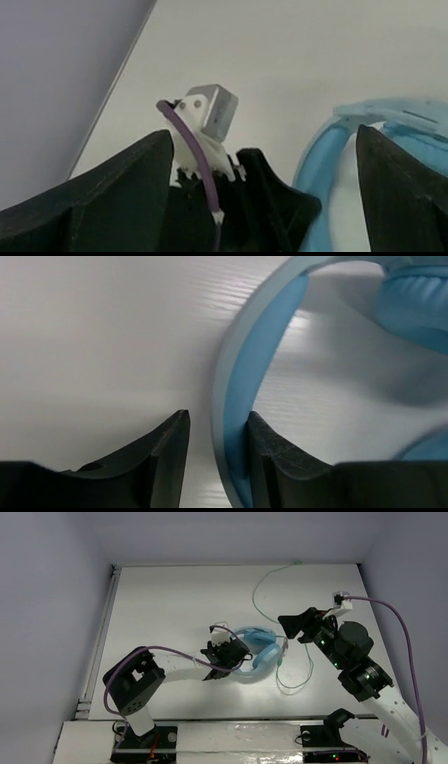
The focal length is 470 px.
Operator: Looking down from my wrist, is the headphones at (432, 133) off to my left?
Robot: no
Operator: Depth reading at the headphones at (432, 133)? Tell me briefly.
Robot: Approximately 35.5 centimetres.
